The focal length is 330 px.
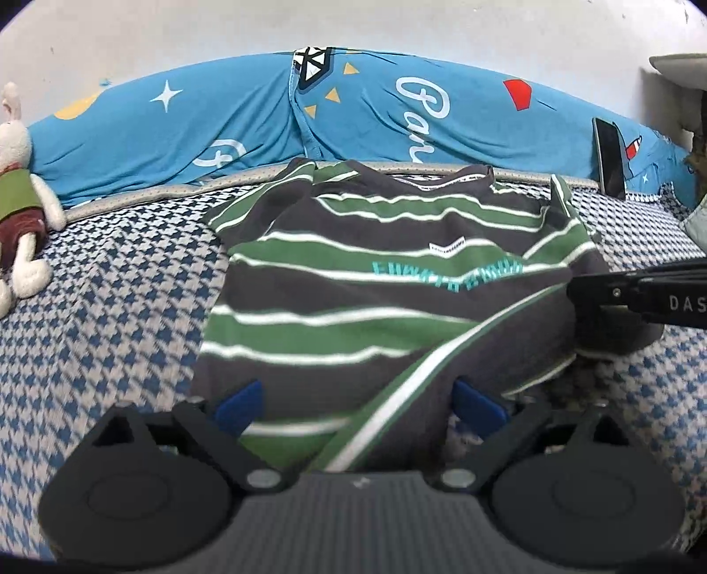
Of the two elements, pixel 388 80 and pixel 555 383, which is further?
pixel 388 80

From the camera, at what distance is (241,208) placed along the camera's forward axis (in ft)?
0.96

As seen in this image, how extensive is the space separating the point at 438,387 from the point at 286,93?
41.2cm

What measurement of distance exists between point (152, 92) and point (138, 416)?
0.47 m

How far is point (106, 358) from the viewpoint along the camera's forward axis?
0.19 meters

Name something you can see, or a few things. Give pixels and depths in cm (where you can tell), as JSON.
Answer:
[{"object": "dark phone", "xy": [609, 159], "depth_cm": 45.8}, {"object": "plush rabbit", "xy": [17, 194]}, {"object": "houndstooth bed cover", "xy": [110, 309], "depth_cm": 22.9}, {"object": "rolled blue printed quilt", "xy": [176, 132], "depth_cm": 35.3}]

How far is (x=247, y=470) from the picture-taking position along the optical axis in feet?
0.20

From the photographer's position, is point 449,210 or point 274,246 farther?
point 449,210

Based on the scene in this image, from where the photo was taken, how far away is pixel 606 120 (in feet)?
1.49

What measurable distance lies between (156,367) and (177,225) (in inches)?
7.38

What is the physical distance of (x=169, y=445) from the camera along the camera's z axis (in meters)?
0.08

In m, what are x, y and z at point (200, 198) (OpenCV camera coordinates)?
(-0.196, -0.129, 0.356)

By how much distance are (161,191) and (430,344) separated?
1.268ft

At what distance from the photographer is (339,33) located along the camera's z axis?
394 mm

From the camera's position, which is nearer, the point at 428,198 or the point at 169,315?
the point at 169,315

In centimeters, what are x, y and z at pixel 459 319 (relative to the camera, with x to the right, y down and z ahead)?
(7.2, 1.1, 23.2)

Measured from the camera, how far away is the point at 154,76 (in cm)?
31.9

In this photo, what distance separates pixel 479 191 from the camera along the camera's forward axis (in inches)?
14.14
